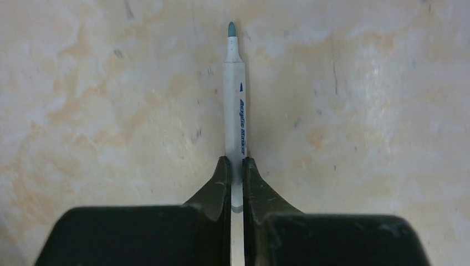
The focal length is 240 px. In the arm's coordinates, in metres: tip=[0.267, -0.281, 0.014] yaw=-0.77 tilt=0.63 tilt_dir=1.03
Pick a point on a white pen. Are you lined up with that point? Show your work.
White pen: pixel (234, 65)
Spot straight below the gripper: (239, 161)
Offset right in the image: about -0.002 m
Offset up in the image: about 0.059 m
Image right, in the arm's axes = (cos(yaw), sin(yaw)) = (cos(-0.77), sin(-0.77)) = (0.718, -0.696)
Image up, in the arm's axes = (-sin(yaw), cos(yaw)) = (0.696, 0.718)
Move = offset right * image right + offset up * image up = -0.002 * (0.718, -0.696) + 0.059 * (0.696, 0.718) = (0.040, 0.044) m
Target = tip + move = (0.267, -0.281) + (0.040, 0.044) = (0.307, -0.237) m
Distance to move = sqrt(0.040^2 + 0.044^2) = 0.059 m
Lined up (within 0.02 m)? 0.059 >= 0.02, so no
